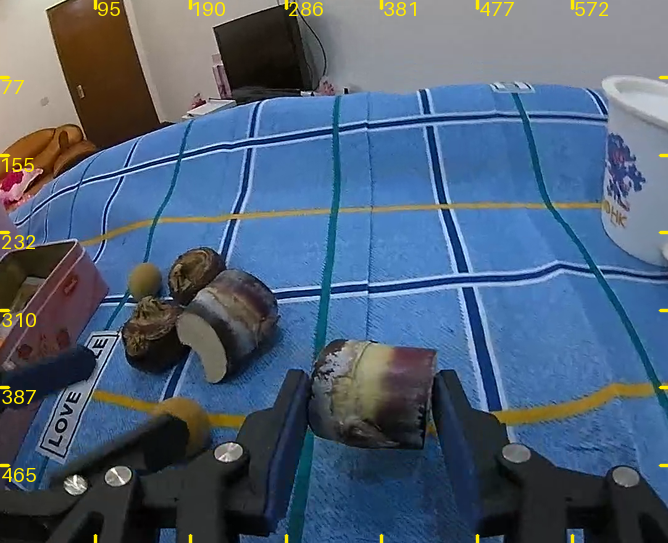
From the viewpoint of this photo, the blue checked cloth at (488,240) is 21.2 cm away.
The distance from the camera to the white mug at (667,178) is 13.5 cm.
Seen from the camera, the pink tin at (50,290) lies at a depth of 20.7 cm.
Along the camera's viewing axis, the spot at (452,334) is 16.4 cm out.
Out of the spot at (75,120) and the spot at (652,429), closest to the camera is the spot at (652,429).
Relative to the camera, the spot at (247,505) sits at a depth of 6.6 cm.
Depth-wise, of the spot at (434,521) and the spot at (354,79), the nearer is the spot at (434,521).
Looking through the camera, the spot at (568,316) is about 15.0 cm away.
